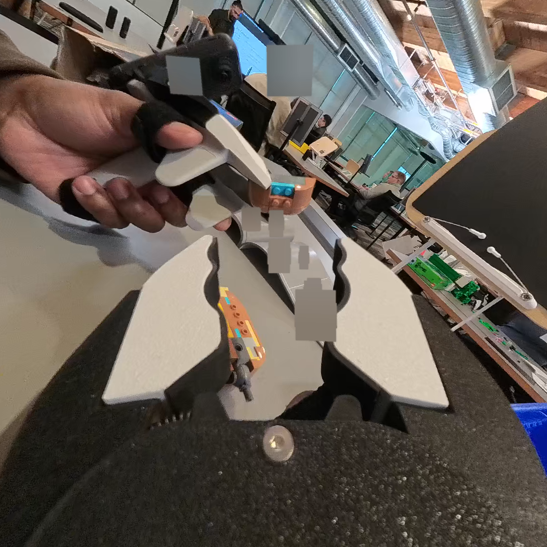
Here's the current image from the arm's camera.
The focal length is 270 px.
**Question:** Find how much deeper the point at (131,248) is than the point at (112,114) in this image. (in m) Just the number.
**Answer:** 0.070

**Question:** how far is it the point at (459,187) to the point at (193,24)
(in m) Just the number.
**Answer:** 4.138

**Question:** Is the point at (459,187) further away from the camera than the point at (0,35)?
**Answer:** Yes.

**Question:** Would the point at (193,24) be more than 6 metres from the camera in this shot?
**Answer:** No.

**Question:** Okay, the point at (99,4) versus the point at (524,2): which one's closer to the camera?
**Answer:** point at (524,2)

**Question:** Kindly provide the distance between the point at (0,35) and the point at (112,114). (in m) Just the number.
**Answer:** 0.101

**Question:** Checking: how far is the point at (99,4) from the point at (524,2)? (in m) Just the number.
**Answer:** 6.555

